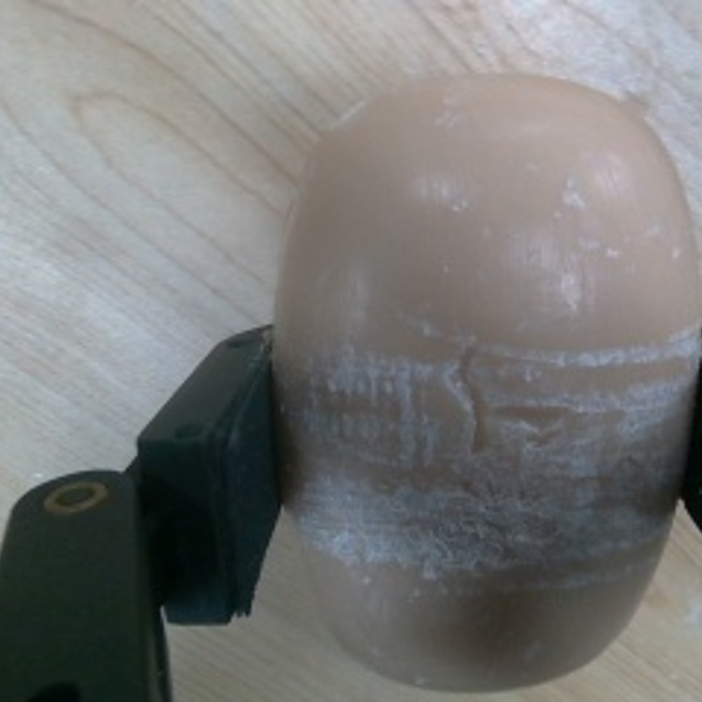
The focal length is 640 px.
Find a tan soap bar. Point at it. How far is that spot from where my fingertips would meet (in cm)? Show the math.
Where the fingertips would meet: at (490, 387), depth ≈ 11.2 cm
Tan soap bar: at (487, 364), depth ≈ 6.7 cm
Ahead = object depth - fingertip depth = 6.7 - 11.2 = -4.5 cm
Right of the fingertips ≈ -0.4 cm
Down from the fingertips ≈ -0.5 cm
Straight-line distance = sqrt(ahead^2 + right^2 + down^2) = sqrt((-4.5)^2 + (-0.4)^2 + (-0.5)^2) = 4.5 cm
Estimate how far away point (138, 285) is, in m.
0.112
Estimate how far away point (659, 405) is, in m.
0.074
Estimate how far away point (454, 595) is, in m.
0.075
